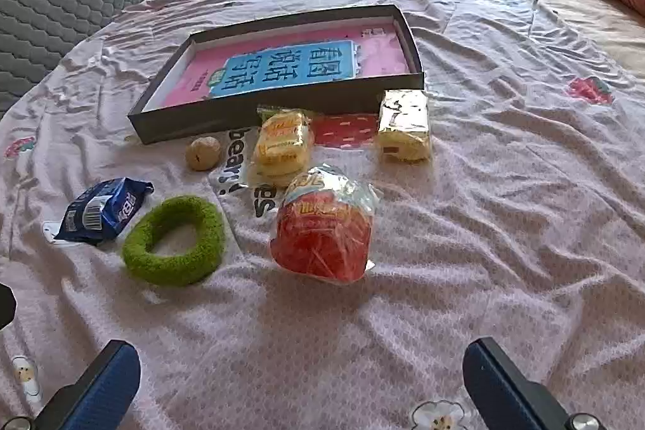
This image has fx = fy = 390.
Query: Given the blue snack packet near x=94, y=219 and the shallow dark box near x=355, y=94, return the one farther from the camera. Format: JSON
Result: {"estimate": "shallow dark box"}
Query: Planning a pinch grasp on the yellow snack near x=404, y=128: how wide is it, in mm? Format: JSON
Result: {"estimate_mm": 37}
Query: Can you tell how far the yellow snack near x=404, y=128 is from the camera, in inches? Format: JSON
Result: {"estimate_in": 10.6}
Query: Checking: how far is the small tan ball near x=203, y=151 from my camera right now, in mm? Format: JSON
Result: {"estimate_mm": 327}
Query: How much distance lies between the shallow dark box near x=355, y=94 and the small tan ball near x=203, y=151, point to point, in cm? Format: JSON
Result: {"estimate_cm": 14.5}
